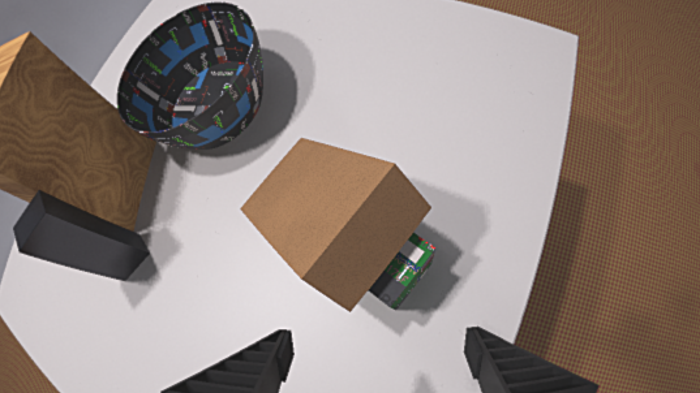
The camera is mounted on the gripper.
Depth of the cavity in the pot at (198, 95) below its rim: 0.091 m
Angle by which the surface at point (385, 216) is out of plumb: 38 deg
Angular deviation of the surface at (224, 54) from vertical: 23 deg
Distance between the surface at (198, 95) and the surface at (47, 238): 0.272 m
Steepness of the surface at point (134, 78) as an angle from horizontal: 82 deg
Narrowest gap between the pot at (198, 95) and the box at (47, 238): 0.100 m
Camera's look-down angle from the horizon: 69 deg
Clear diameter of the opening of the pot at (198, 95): 0.181 m
